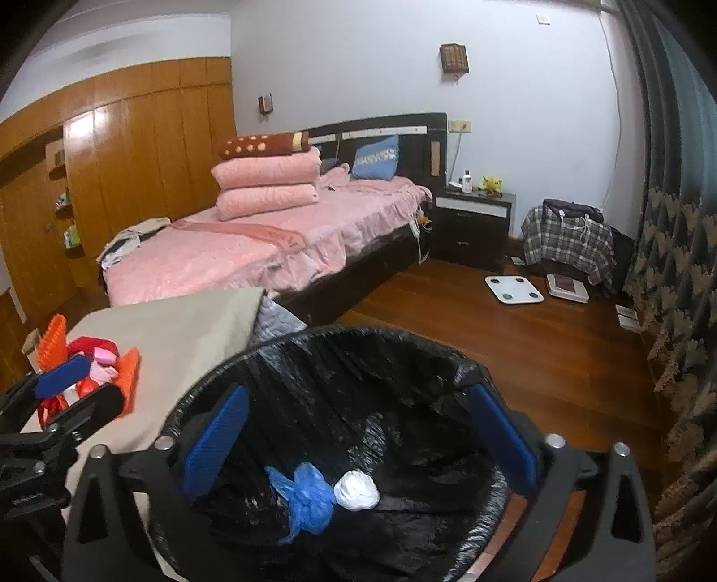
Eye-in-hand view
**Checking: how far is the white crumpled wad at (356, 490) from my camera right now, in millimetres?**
Around 285 mm.

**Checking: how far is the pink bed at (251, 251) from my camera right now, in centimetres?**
About 90.9 cm.

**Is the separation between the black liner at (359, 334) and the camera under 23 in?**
yep

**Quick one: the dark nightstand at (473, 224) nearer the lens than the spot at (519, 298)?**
nope

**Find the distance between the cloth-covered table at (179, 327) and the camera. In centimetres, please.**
It's about 42.0 cm away.

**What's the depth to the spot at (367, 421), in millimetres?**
362 mm, roughly.

